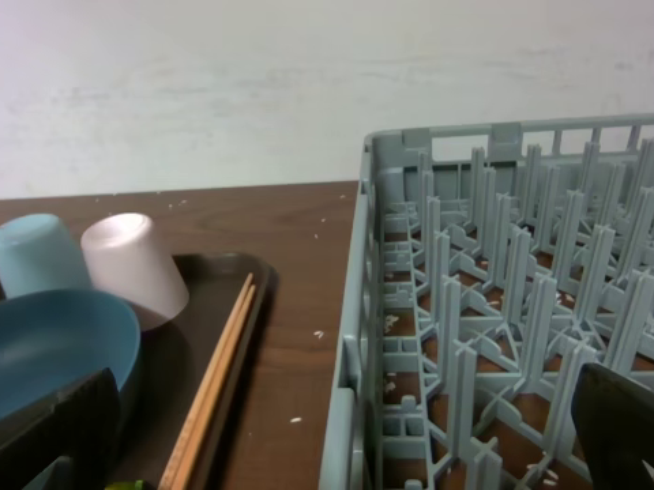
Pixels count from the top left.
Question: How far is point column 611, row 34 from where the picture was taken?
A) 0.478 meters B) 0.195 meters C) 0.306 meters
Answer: A)

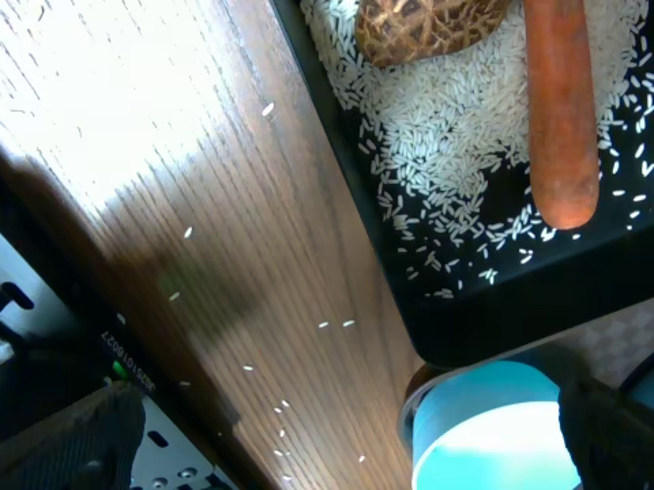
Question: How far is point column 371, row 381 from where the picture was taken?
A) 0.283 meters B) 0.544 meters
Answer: A)

